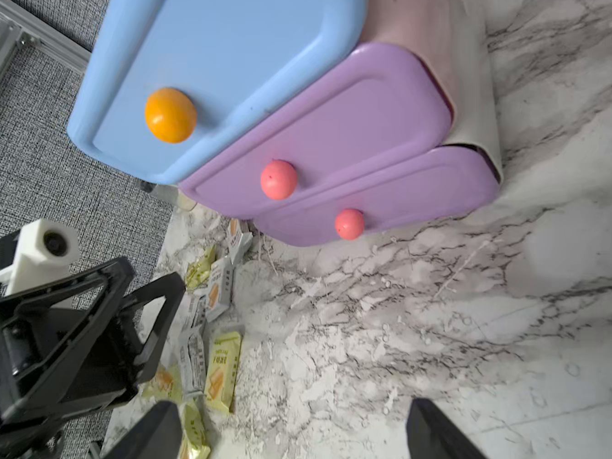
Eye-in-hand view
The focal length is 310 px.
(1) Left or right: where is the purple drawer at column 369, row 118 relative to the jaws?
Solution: right
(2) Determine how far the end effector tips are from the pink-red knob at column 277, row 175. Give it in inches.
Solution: 4.7 in
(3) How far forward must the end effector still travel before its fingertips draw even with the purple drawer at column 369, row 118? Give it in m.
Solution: 0.090 m
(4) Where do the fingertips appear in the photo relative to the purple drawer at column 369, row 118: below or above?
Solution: below
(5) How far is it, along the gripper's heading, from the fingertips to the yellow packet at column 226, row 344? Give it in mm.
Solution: 227 mm
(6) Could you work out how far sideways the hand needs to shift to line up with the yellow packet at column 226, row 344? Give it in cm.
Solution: left 8.4 cm
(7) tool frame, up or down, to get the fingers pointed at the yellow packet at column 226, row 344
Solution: down
